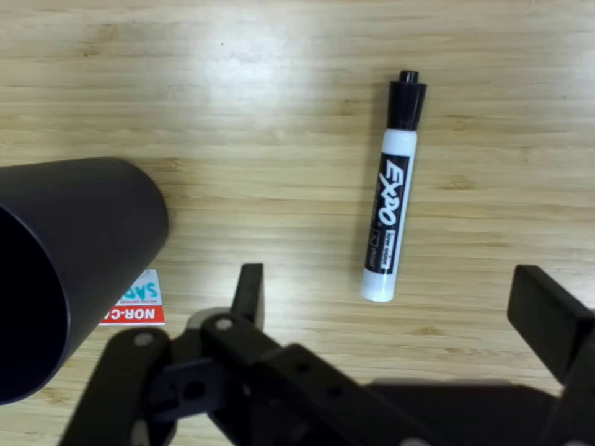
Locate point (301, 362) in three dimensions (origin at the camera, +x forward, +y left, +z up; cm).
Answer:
(9.3, -0.1, -2.9)

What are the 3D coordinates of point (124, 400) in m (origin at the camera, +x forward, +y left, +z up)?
(0.088, 0.033, -0.034)

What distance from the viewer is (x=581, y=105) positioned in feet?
0.754

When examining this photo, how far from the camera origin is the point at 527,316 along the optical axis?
0.147 metres

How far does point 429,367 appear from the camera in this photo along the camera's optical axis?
0.284 metres

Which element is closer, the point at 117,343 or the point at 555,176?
the point at 117,343

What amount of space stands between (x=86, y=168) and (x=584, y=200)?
259mm

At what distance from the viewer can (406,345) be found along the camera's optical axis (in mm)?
281

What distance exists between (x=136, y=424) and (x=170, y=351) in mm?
28

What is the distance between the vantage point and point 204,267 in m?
0.279

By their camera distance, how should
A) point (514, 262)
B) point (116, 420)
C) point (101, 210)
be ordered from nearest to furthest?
1. point (116, 420)
2. point (101, 210)
3. point (514, 262)

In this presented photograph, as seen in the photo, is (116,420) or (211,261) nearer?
(116,420)

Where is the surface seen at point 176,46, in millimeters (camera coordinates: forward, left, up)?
(243, 64, 94)

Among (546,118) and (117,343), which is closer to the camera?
(117,343)

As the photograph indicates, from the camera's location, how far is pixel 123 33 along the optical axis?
24.4cm

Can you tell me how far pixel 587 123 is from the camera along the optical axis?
0.232m

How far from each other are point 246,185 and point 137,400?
18.2 centimetres

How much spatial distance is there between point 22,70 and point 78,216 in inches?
5.10

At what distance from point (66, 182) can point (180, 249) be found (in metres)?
0.094

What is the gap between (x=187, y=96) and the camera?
25.0 centimetres

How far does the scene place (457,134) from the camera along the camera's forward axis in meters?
0.241

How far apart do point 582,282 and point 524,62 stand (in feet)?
0.421

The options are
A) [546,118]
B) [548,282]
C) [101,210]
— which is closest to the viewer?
[548,282]
